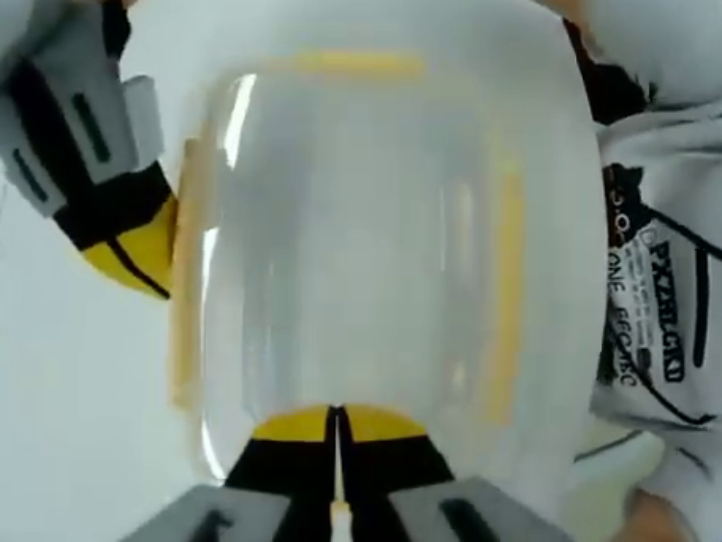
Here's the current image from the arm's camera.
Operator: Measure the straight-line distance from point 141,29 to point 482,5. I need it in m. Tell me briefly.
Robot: The estimated distance from point 482,5 to point 141,29 is 0.326 m.
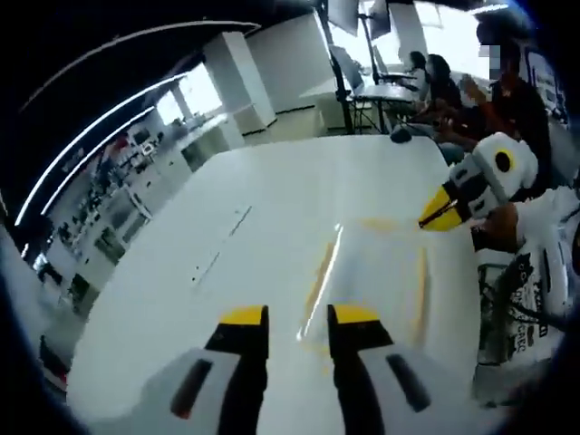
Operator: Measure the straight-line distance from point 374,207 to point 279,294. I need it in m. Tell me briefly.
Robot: The estimated distance from point 279,294 to point 374,207 is 0.279 m.
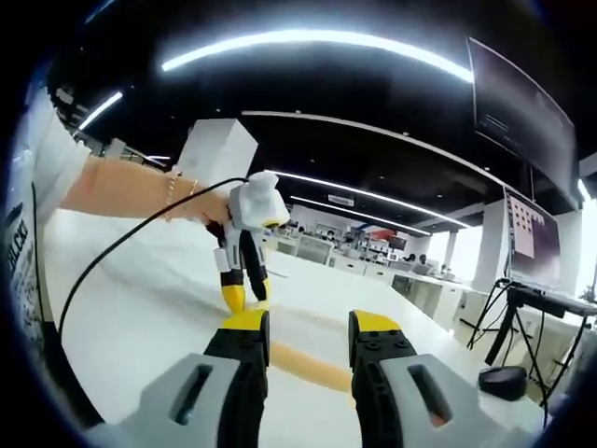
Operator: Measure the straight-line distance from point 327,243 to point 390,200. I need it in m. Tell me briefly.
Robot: The estimated distance from point 390,200 to point 327,243 is 3.356 m.
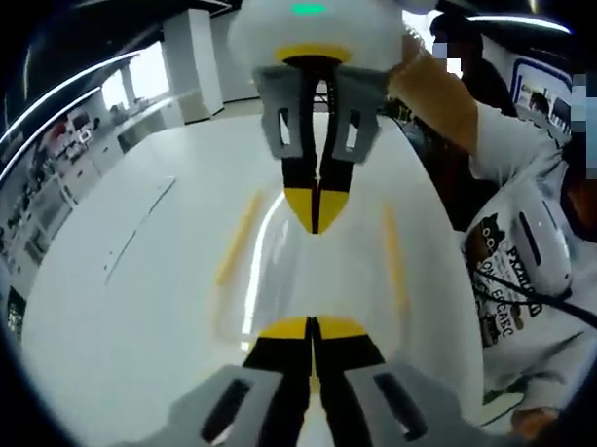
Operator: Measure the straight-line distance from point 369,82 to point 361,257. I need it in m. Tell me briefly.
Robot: The estimated distance from point 361,257 to point 369,82 is 0.200 m.
